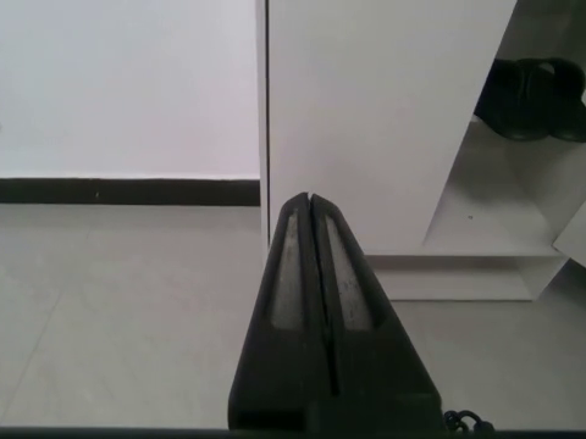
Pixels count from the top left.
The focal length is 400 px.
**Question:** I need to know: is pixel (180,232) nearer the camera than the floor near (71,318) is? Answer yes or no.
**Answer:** No.

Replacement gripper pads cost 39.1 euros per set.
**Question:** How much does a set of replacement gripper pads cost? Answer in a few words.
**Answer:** 39.1 euros

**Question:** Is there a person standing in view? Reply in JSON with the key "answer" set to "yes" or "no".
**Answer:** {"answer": "no"}

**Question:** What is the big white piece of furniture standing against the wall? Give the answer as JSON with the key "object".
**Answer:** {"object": "cabinet"}

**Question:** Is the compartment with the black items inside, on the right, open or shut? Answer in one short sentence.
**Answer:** The compartment on the right is open.

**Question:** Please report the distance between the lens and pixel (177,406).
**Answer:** Approx. 51.1 cm.

